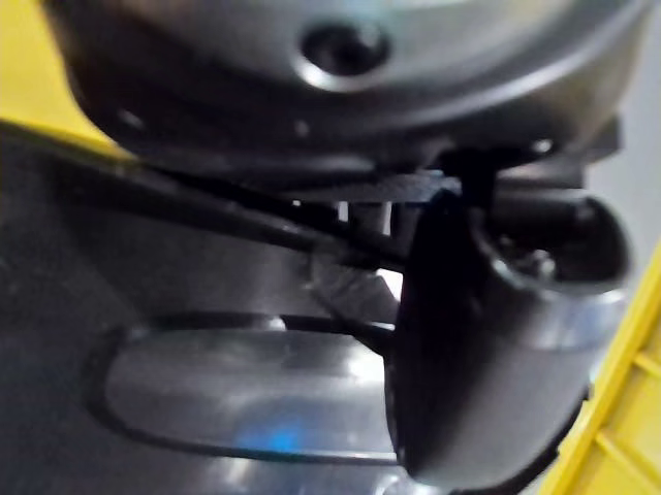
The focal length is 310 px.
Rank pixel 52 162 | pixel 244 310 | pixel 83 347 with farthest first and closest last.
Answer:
1. pixel 83 347
2. pixel 244 310
3. pixel 52 162

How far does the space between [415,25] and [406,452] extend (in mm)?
83

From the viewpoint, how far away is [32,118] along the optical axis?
65 mm

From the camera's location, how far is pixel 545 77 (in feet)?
0.13

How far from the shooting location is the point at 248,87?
0.136 feet

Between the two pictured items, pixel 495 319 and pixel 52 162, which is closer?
pixel 495 319

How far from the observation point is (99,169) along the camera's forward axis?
7.2 centimetres

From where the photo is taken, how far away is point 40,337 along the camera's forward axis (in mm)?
119

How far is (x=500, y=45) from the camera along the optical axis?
0.125ft

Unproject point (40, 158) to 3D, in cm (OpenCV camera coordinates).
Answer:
(-6.8, -2.4, 6.8)

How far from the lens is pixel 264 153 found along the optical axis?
0.160 feet

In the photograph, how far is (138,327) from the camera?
0.10 metres

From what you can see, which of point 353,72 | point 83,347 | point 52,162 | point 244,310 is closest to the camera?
point 353,72

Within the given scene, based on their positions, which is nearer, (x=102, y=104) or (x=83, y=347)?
(x=102, y=104)

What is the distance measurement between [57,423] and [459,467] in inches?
5.93

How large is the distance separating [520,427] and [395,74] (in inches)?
2.43

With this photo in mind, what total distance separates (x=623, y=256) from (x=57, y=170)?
0.366ft

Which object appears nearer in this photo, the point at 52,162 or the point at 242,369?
the point at 52,162

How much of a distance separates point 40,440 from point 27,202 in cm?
12.0

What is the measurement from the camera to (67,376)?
0.13 metres

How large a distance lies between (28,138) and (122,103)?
41 mm

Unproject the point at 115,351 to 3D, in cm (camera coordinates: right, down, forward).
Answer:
(-9.3, 3.5, 12.5)

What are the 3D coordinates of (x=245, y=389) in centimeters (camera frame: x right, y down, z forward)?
(-4.7, 6.0, 14.9)
